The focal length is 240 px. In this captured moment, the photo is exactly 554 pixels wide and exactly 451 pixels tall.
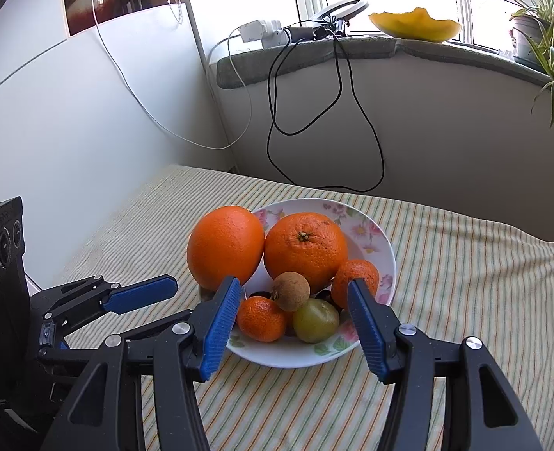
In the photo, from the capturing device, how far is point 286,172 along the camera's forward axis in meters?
0.604

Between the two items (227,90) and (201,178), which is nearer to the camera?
(201,178)

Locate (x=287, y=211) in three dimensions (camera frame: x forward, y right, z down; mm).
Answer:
(267, 12, -15)

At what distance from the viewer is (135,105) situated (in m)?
0.402

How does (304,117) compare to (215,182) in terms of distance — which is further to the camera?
(304,117)

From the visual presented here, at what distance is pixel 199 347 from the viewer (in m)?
0.072

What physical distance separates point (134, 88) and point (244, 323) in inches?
19.97

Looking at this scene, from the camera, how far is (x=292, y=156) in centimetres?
55.7

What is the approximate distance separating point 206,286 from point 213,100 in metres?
0.553

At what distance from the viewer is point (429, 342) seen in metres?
0.063

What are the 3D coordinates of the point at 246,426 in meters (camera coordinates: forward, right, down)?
(0.137, -0.026, 0.155)

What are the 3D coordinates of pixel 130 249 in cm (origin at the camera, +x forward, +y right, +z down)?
(32.7, -23.2, 3.8)

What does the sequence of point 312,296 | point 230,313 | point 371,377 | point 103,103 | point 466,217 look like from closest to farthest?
1. point 230,313
2. point 371,377
3. point 312,296
4. point 466,217
5. point 103,103

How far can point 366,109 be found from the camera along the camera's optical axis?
1.266 feet

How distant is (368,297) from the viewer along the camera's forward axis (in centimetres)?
9.5

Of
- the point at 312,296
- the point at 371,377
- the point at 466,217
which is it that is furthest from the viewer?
the point at 466,217

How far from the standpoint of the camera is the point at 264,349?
0.164 meters

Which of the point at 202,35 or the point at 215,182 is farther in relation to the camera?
the point at 202,35

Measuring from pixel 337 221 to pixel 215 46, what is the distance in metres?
0.576

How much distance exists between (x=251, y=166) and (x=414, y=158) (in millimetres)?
429

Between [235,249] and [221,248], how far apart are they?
11mm

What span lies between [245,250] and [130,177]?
0.412 meters

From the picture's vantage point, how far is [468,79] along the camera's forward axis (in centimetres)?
23.7
